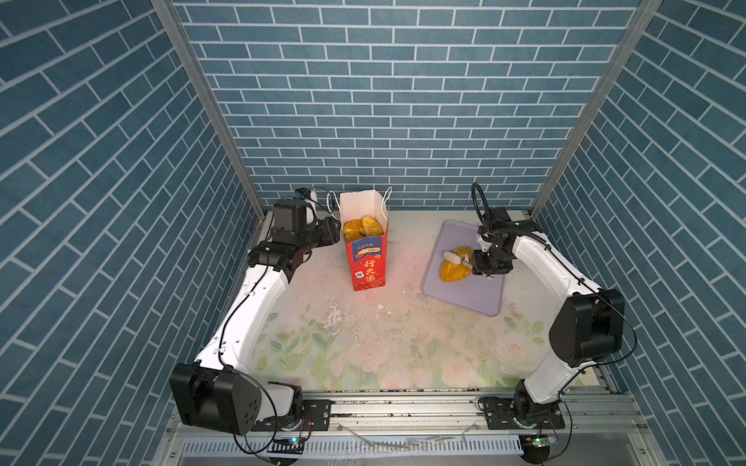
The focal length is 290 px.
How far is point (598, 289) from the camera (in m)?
0.490
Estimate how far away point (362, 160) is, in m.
1.083
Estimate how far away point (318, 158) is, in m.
1.084
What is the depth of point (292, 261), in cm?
54.6
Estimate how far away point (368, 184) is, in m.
1.180
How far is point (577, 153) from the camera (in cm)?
102.4
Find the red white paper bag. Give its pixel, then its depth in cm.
(363, 216), 102.1 cm
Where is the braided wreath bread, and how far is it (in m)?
(351, 233), 0.971 m
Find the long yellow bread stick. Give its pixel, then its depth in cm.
(370, 227), 98.7 cm
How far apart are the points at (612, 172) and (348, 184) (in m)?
0.894
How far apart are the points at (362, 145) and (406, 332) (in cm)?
67.0
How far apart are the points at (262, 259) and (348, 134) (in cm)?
63.5
